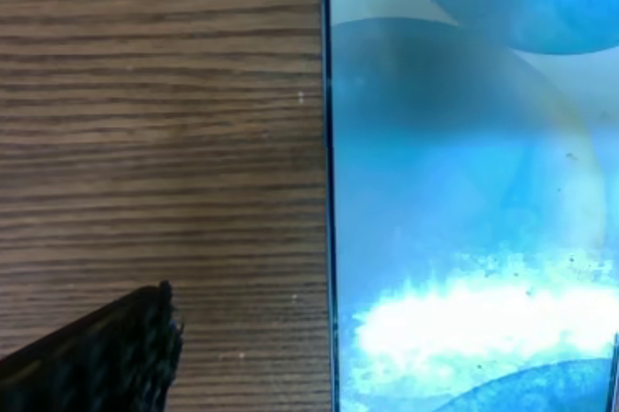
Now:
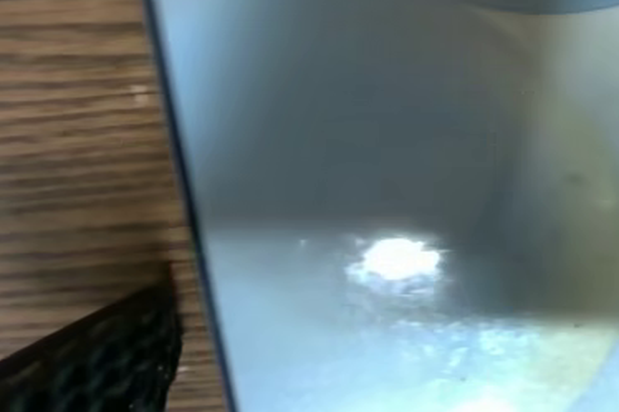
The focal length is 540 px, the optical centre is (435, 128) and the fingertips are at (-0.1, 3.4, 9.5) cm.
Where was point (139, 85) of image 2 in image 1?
[301, 91]
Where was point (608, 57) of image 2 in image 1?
[589, 81]
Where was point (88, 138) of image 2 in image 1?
[262, 124]
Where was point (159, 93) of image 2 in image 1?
[314, 97]
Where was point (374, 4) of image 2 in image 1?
[456, 46]
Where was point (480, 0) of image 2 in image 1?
[516, 45]
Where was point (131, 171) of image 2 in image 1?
[286, 147]
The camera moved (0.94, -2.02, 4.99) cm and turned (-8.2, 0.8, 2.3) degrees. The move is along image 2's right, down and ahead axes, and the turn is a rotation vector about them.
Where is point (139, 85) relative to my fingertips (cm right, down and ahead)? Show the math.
Same point in image 1: (301, 91)
Lens distortion: small
With the camera's turn undone = (301, 91) rotated by (8.2, -0.8, -2.3) degrees = (287, 18)
Parallax in x = 287 - 139 = 148 px
Pixels from centre = 287 - 435 = -148 px
Depth = (focal length * move right - pixels from centre * move ahead) / parallax = (540 * 0.94 - (-148) * 4.99) / 148 = (507.6 - (-738.52)) / 148 = 1246.12 / 148 = 8.4 cm
Right of the camera = (x - centre x) * depth / focal length = (139 - 435) * 8.4 / 540 = -4.6 cm
Down from the camera = (y - centre y) * depth / focal length = (85 - 128) * 8.4 / 540 = -0.7 cm
From the fingertips = (right, down, depth) - fingertips = (-4.6, -0.7, 8.4) - (-0.1, 3.4, 9.5) = (-4.5, -4.1, -1.1) cm
Would closing now pinch that exact spot? no
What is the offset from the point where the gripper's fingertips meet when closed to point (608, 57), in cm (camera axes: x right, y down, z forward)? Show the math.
Same point in image 1: (589, 81)
Lens distortion: small
With the camera's turn undone = (589, 81) rotated by (8.2, -0.8, -2.3) degrees = (581, -4)
Parallax in y = -4 - 57 = -61 px
Pixels from centre = -4 - 128 = -132 px
Depth = (focal length * move down - pixels from centre * move ahead) / parallax = (540 * (-2.02) - (-132) * 4.99) / (-61) = (-1090.8 - (-658.68)) / (-61) = -432.12 / (-61) = 7.1 cm
Right of the camera = (x - centre x) * depth / focal length = (608 - 435) * 7.1 / 540 = 2.3 cm
Down from the camera = (y - centre y) * depth / focal length = (57 - 128) * 7.1 / 540 = -0.9 cm
From the fingertips = (right, down, depth) - fingertips = (2.3, -0.9, 7.1) - (-0.1, 3.4, 9.5) = (2.4, -4.3, -2.4) cm
Would closing now pinch that exact spot? no
